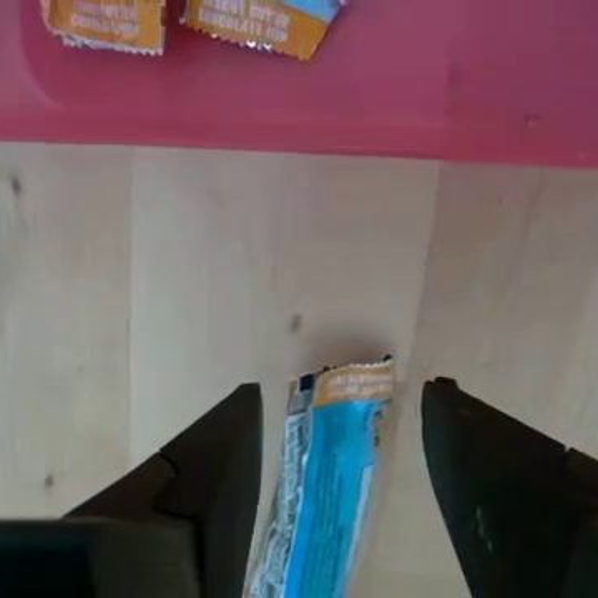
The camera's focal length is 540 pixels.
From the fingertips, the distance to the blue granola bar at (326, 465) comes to 0.057 m.
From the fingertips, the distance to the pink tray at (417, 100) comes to 0.088 m.
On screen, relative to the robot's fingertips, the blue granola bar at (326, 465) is lower.
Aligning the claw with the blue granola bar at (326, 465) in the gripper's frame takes 0.001 m to the right and 0.044 m down.
